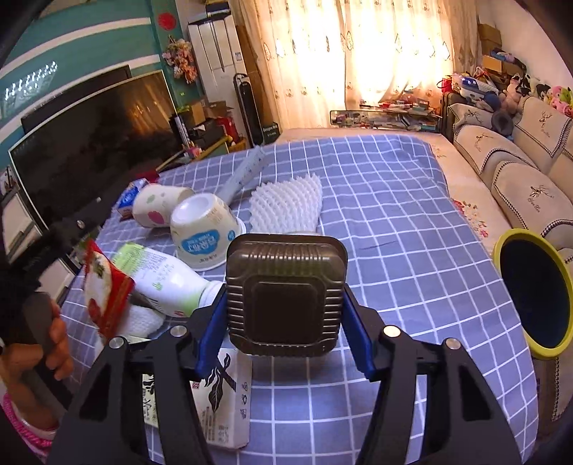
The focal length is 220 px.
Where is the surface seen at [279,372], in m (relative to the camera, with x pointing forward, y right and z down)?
(0.139, -0.005, 0.103)

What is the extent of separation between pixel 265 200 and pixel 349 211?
10.3 centimetres

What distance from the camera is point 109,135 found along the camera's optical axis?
108.6 centimetres

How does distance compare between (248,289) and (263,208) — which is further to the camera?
(263,208)

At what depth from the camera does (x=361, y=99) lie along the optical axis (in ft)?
7.119

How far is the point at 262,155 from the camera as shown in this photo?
0.987ft

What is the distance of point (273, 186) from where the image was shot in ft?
0.952

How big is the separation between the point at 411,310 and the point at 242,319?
0.137m

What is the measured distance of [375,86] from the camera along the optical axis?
2.007 metres

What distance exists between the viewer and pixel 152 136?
4.839 ft

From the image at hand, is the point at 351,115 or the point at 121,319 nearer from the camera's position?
the point at 121,319

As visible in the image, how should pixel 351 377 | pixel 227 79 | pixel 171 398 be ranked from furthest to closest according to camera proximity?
1. pixel 227 79
2. pixel 351 377
3. pixel 171 398

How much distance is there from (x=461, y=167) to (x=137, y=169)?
8.198 ft

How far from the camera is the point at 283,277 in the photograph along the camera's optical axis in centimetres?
10.0

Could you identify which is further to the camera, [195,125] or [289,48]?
[289,48]

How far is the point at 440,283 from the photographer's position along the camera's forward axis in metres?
0.163

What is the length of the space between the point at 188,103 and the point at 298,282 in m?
2.502

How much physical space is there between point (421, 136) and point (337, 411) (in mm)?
2323

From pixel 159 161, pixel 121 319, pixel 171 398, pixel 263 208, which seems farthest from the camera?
pixel 159 161

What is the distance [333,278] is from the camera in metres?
0.100

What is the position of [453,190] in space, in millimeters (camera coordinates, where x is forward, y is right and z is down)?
(1063, 1038, -266)

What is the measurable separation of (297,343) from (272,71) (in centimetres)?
290.6

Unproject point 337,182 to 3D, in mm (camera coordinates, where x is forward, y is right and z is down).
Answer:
(306, 73, -72)
